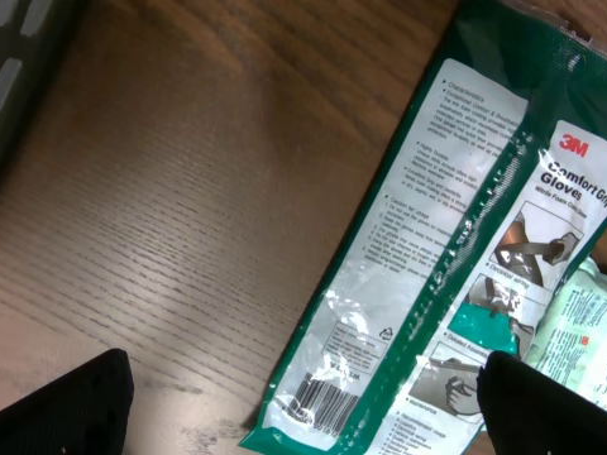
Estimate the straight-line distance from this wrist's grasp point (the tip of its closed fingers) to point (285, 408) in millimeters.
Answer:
175

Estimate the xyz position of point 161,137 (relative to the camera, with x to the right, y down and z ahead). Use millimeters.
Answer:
(-76, -49, 220)

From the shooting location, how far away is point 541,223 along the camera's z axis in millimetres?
227

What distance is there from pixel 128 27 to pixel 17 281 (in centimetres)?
15.3

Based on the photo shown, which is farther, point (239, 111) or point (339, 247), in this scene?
point (339, 247)

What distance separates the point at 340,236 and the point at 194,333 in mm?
106

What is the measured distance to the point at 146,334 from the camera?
0.245 meters

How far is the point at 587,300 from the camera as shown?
244mm

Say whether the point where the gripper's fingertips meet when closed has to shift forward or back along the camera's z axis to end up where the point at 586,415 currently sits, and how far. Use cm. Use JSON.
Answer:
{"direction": "back", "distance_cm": 3.1}

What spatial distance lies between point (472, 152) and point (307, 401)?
0.572 feet

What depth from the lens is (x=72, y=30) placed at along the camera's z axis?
0.205 meters

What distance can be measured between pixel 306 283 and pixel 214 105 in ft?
0.374

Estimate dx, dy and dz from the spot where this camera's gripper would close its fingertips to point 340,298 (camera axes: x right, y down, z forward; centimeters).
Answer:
(2.3, 0.8, 14.5)

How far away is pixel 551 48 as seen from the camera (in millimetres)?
217

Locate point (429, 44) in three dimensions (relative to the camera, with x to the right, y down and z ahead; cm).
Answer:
(6.8, -9.9, 22.3)

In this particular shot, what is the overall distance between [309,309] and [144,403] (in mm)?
120

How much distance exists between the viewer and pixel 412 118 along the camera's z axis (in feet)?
0.735

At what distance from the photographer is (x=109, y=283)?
0.775ft

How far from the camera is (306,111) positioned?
0.224 meters

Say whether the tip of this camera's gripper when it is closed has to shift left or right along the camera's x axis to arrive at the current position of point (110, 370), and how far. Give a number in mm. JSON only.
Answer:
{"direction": "left", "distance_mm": 40}

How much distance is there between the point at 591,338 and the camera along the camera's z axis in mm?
249

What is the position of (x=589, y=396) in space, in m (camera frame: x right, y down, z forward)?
(0.183, 0.108, 0.259)

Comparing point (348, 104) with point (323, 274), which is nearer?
point (348, 104)

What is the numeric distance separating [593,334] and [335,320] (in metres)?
0.159

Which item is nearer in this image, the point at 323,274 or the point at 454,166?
the point at 454,166
